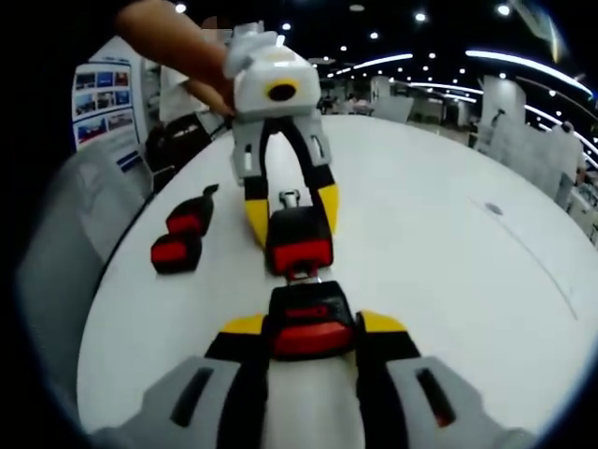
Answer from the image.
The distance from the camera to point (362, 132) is 67.9 centimeters.
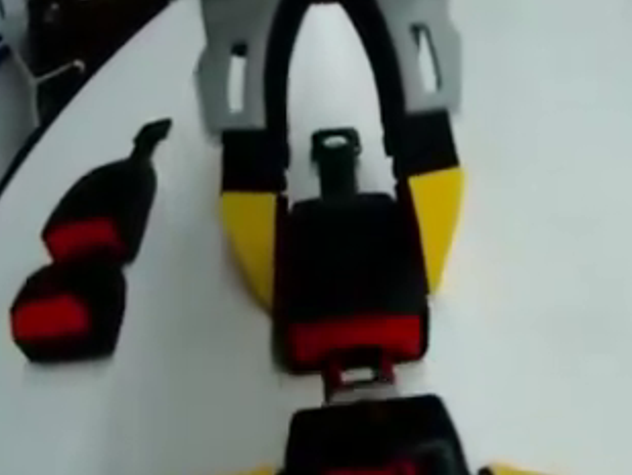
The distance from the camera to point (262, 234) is 15.7 centimeters.
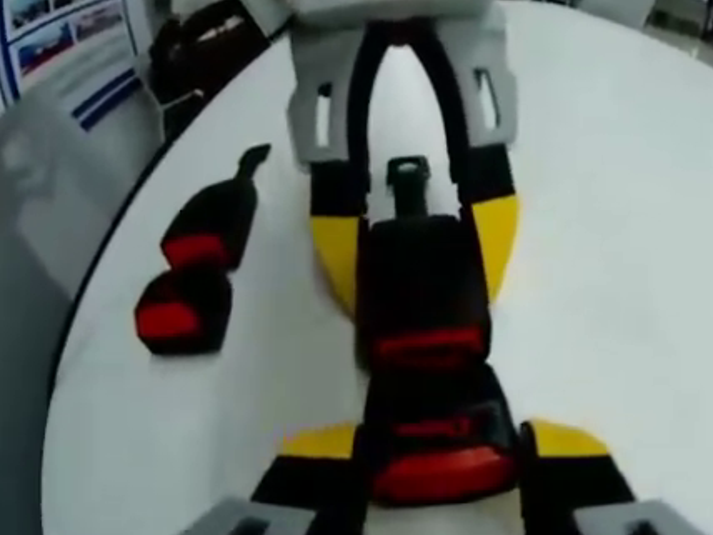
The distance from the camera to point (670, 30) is 253.4 centimeters.
